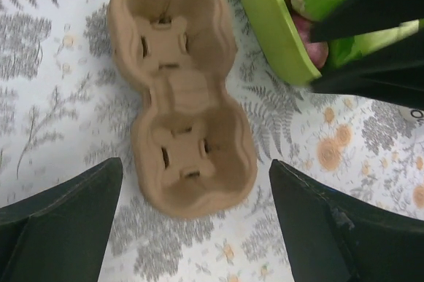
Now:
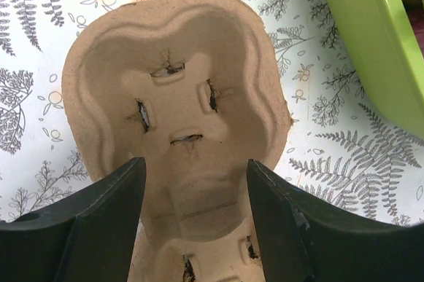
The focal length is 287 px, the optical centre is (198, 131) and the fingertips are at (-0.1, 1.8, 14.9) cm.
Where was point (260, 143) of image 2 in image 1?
[219, 62]
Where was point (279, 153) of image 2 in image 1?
[230, 66]
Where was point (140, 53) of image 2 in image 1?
[152, 1]
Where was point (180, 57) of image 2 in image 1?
[171, 13]
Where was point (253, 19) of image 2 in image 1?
out of view
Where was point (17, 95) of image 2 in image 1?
[37, 35]
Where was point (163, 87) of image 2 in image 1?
[157, 31]
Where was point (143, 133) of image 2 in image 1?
[142, 58]
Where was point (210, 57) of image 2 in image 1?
[186, 19]
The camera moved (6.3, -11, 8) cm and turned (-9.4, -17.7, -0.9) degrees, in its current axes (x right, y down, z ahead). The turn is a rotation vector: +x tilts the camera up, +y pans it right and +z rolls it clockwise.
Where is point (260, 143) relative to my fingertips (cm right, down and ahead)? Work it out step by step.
Match in image 1: (219, 62)
Lens distortion: small
With the camera's turn undone = (219, 62) rotated by (9.4, 17.7, 0.9) degrees = (319, 3)
Parallax in y = 3 - 143 = -140 px
Pixels from centre = 3 - 131 = -128 px
Depth = (focal length * move down - pixels from centre * move ahead) / parallax = (287 * (-11) - (-128) * 8) / (-140) = (-3157 - (-1024)) / (-140) = -2133 / (-140) = 15.2 cm
Right of the camera = (x - centre x) * depth / focal length = (260 - 198) * 15.2 / 287 = 3.3 cm
Down from the camera = (y - centre y) * depth / focal length = (143 - 131) * 15.2 / 287 = 0.6 cm
Offset = (right, down, depth) - fingertips = (3.3, 0.6, 15.2) - (-0.1, 1.8, 14.9) = (3.4, -1.2, 0.3) cm
Between the fingers? maybe
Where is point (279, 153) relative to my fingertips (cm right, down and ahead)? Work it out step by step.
Match in image 1: (230, 66)
Lens distortion: small
With the camera's turn undone = (230, 66) rotated by (9.4, 17.7, 0.9) degrees = (333, 6)
Parallax in y = 6 - 153 = -147 px
Pixels from centre = 6 - 131 = -125 px
Depth = (focal length * move down - pixels from centre * move ahead) / parallax = (287 * (-11) - (-125) * 8) / (-147) = (-3157 - (-1000)) / (-147) = -2157 / (-147) = 14.7 cm
Right of the camera = (x - centre x) * depth / focal length = (279 - 198) * 14.7 / 287 = 4.1 cm
Down from the camera = (y - centre y) * depth / focal length = (153 - 131) * 14.7 / 287 = 1.1 cm
Offset = (right, down, depth) - fingertips = (4.1, 1.1, 14.7) - (-0.1, 1.8, 14.9) = (4.2, -0.7, -0.2) cm
Between the fingers? maybe
